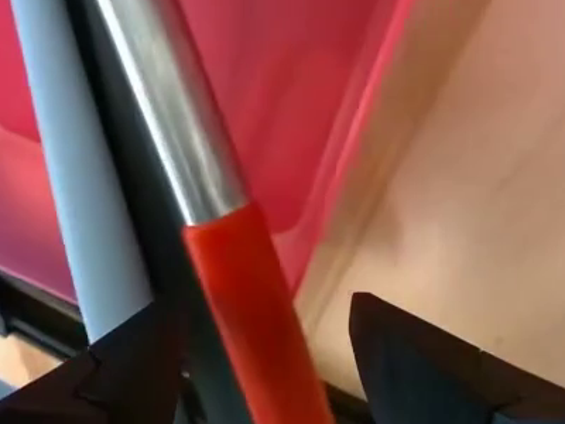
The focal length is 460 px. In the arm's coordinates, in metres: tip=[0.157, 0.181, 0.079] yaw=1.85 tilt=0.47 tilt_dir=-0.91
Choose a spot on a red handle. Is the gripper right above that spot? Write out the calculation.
Red handle: at (245, 313)
Going straight down, the gripper lands at: (269, 311)
Offset right in the image ≈ -0.004 m
Offset up in the image ≈ 0.002 m
Image right, in the arm's axes = (cos(yaw), sin(yaw)) = (cos(1.85), sin(1.85)) = (-0.276, 0.961)
Image up, in the arm's axes = (-sin(yaw), cos(yaw)) = (-0.961, -0.276)
Move = offset right × image right + offset up × image up = -0.004 × (-0.276, 0.961) + 0.002 × (-0.961, -0.276) = (-0.001, -0.004) m
Target = tip + move = (0.157, 0.181) + (-0.001, -0.004) = (0.156, 0.177) m
Length of the move = √((-0.001)² + (-0.004)²) = 0.004 m
Lined up (within 0.02 m)? 0.004 < 0.02, so yes
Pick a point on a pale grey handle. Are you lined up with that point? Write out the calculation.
Pale grey handle: at (61, 185)
Going straight down, the gripper lands at: (269, 311)
Offset right in the image ≈ -0.058 m
Offset up in the image ≈ 0.023 m
Image right, in the arm's axes = (cos(yaw), sin(yaw)) = (cos(1.85), sin(1.85)) = (-0.276, 0.961)
Image up, in the arm's axes = (-sin(yaw), cos(yaw)) = (-0.961, -0.276)
Move = offset right × image right + offset up × image up = -0.058 × (-0.276, 0.961) + 0.023 × (-0.961, -0.276) = (-0.006, -0.062) m
Target = tip + move = (0.157, 0.181) + (-0.006, -0.062) = (0.151, 0.119) m
Length of the move = √((-0.006)² + (-0.062)²) = 0.062 m
Lined up (within 0.02 m)? 0.062 ≥ 0.02, so no
